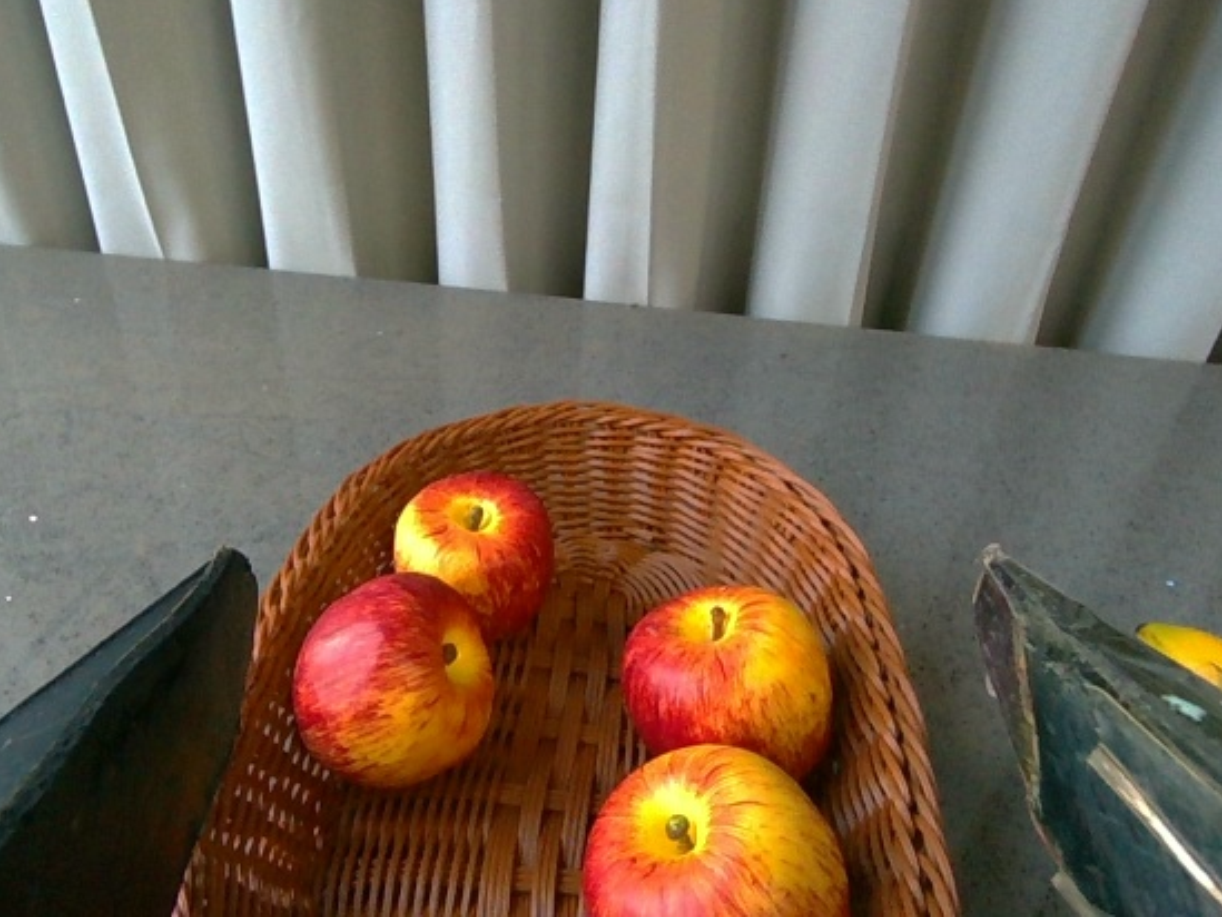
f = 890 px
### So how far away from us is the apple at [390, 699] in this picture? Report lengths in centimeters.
~29.0 cm

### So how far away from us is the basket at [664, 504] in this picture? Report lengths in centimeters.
~44.4 cm

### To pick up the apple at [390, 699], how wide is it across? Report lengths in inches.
~2.8 in

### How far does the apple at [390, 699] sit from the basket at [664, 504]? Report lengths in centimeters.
~19.6 cm

